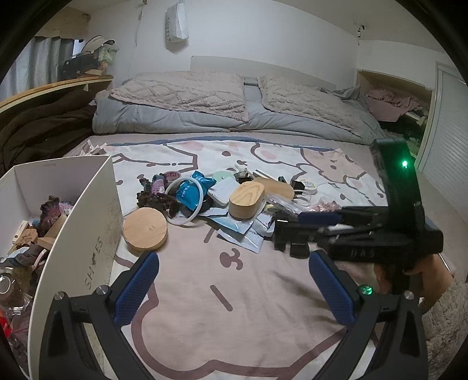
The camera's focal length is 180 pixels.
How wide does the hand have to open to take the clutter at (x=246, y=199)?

5 cm

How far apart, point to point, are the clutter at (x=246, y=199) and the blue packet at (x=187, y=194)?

10 cm

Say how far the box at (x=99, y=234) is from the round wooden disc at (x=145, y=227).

8 cm

